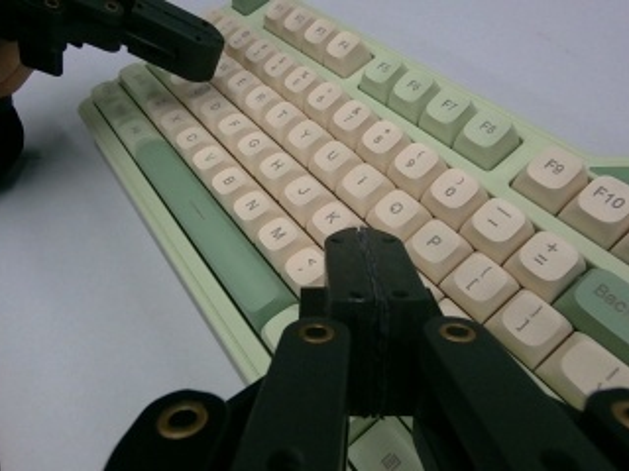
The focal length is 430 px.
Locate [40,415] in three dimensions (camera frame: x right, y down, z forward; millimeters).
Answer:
(-110, 72, 172)

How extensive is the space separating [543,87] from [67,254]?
0.842 feet

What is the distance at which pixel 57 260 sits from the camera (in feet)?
0.716

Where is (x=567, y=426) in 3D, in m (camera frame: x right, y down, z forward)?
(0.029, 0.022, 0.048)

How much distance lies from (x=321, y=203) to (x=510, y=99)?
122 millimetres

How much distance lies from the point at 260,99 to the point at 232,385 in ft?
0.429

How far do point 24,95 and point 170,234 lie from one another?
229 millimetres

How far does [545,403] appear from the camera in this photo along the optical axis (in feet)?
0.172

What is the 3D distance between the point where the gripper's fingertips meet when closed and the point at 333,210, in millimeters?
52

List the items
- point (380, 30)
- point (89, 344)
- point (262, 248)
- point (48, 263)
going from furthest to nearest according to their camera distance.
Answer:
point (380, 30)
point (48, 263)
point (89, 344)
point (262, 248)

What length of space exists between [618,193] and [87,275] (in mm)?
221

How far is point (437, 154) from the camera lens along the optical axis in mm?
158

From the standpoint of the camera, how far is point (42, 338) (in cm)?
19.3

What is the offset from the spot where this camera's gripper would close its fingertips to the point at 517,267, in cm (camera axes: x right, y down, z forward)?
(5.3, 0.4, 2.0)

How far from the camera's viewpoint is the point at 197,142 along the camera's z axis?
0.200 m

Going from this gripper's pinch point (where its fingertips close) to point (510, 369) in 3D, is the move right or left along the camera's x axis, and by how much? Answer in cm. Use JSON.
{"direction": "right", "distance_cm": 1.7}

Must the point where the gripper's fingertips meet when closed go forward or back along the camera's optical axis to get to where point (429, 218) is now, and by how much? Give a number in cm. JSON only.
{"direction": "forward", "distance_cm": 4.0}

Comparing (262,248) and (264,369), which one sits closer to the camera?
(264,369)

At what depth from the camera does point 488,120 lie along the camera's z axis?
0.158 m

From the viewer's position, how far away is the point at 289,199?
16.9cm

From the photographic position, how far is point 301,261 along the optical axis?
6.00 inches

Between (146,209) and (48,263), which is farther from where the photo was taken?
(48,263)

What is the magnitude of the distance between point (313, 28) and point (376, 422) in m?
0.188

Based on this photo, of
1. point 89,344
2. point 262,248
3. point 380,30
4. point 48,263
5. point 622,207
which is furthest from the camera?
point 380,30

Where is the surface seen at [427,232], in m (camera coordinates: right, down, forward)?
(0.039, -0.001, 0.146)

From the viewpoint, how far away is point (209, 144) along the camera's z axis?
0.652 ft
